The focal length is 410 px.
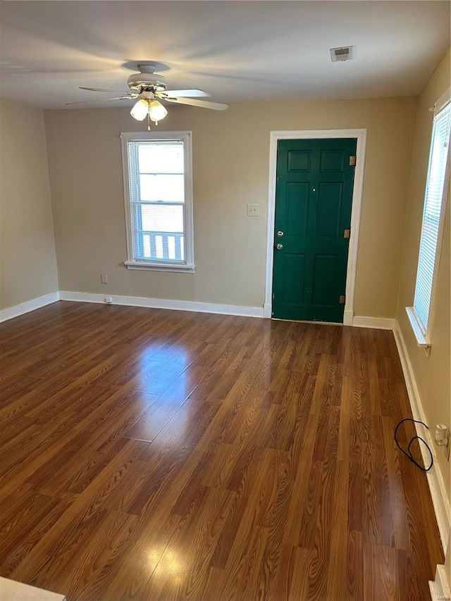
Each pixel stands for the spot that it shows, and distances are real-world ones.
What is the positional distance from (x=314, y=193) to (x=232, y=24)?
2485 mm

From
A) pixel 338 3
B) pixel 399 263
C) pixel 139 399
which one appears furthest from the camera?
pixel 399 263

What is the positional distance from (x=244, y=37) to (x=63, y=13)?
41.5 inches

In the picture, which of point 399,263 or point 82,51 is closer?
point 82,51

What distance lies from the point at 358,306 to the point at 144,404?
2.85 metres

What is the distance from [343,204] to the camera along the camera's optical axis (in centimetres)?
458

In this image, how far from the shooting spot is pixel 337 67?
3209 mm

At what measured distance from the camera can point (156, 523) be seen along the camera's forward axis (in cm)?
195

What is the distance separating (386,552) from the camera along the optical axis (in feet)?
5.89

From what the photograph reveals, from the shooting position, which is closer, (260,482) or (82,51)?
(260,482)

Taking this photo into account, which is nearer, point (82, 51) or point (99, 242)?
point (82, 51)

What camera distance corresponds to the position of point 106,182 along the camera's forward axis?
5.31 m

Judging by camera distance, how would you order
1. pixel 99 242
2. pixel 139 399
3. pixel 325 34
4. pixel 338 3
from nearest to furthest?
pixel 338 3
pixel 325 34
pixel 139 399
pixel 99 242

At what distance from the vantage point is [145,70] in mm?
3260

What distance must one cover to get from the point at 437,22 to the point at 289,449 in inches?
102

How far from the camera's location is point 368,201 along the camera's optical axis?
14.8 feet

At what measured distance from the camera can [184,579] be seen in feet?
5.48

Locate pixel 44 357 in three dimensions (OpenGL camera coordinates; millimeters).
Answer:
(-1703, -536, -3859)

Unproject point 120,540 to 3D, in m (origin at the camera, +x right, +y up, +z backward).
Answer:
(-0.47, -1.08, -1.85)

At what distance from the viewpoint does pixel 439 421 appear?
2.19 meters

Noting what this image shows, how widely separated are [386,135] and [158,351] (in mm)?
3247

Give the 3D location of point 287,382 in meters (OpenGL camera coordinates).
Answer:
(0.52, -0.68, -3.40)

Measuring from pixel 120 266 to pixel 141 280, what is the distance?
0.34 meters
